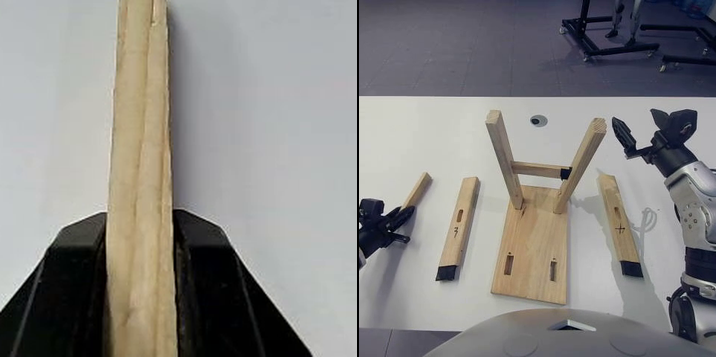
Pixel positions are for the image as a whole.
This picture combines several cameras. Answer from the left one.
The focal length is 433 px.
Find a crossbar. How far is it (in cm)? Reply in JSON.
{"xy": [141, 98], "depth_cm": 9.5}
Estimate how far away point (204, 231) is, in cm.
8.0
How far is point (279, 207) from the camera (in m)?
0.109
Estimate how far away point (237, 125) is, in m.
0.122
